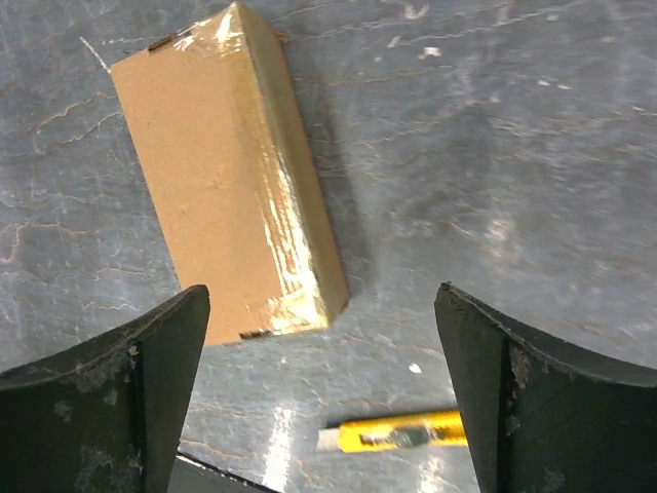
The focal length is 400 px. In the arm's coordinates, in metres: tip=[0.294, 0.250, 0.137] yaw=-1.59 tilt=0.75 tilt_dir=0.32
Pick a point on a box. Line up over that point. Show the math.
Box: pixel (206, 97)
Spot straight below the gripper: (376, 242)
Gap right in the image ≈ -0.086 m
Gap up in the image ≈ 0.087 m
Image right, in the arm's axes = (cos(yaw), sin(yaw)) = (cos(-1.59), sin(-1.59)) = (-0.019, -1.000)
Image up, in the arm's axes = (-sin(yaw), cos(yaw)) = (1.000, -0.019)
Move = gap right × image right + gap up × image up = -0.086 × (-0.019, -1.000) + 0.087 × (1.000, -0.019) = (0.089, 0.084) m
Goal = tip + move = (0.294, 0.250) + (0.089, 0.084) = (0.383, 0.334) m
Distance to move = √(0.089² + 0.084²) = 0.122 m
Already lined up (within 0.02 m)? 0.122 ≥ 0.02, so no
